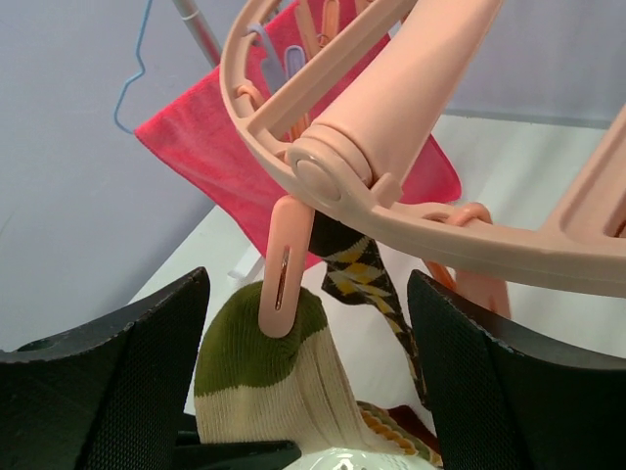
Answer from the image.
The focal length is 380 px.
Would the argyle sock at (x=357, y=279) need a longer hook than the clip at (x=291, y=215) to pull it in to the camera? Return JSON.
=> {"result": "yes"}
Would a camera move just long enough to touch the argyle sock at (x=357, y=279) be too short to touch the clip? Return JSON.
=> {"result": "no"}
